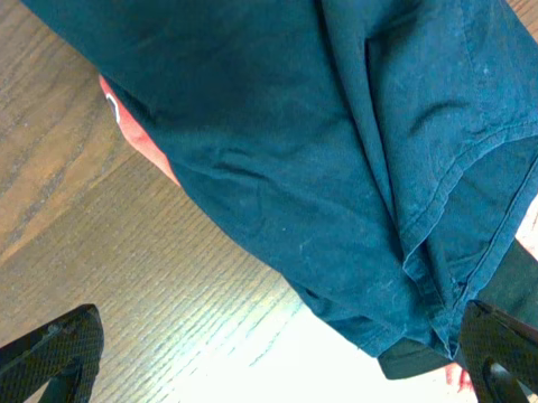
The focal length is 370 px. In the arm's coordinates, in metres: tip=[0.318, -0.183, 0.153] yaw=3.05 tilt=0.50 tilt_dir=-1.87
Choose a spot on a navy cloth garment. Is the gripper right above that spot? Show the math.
Navy cloth garment: at (360, 122)
Going straight down, the gripper lands at: (253, 263)
Gap right in the image ≈ 0.060 m
Gap up in the image ≈ 0.088 m
Image right, in the arm's axes = (cos(yaw), sin(yaw)) = (cos(3.05), sin(3.05)) = (-0.996, 0.091)
Image up, in the arm's axes = (-sin(yaw), cos(yaw)) = (-0.091, -0.996)
Move = gap right · image right + gap up · image up = 0.060 · (-0.996, 0.091) + 0.088 · (-0.091, -0.996) = (-0.068, -0.082) m
Goal = tip + move = (0.318, -0.183) + (-0.068, -0.082) = (0.250, -0.265) m
Distance to move = √((-0.068)² + (-0.082)²) = 0.107 m
Lined up (within 0.02 m)? 0.107 ≥ 0.02, so no
